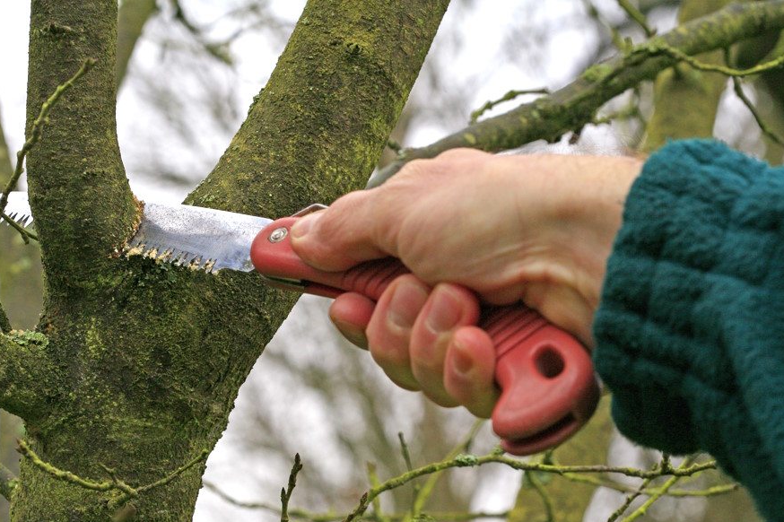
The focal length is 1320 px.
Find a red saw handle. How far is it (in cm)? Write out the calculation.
Pixel: (513, 330)
Endpoints: (258, 236), (594, 411)
Apparent size = √((594 − 258)² + (411 − 236)²) = 379 px
Physical size ≈ 15.5 cm
Distance from the camera = focal length × physical size / apparent size = 1320 × 15.5 / 379 = 54.0 cm
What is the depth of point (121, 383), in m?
0.608
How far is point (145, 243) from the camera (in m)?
0.622
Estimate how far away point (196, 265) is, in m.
0.622
